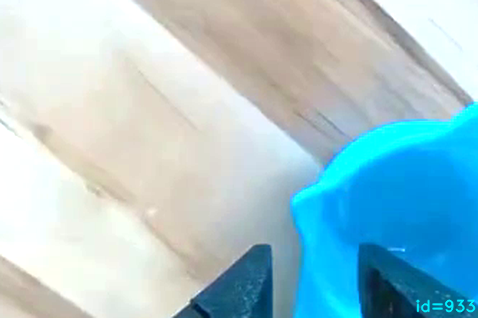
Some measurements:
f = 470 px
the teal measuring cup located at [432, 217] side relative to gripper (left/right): right
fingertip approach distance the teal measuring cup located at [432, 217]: 2.3 cm
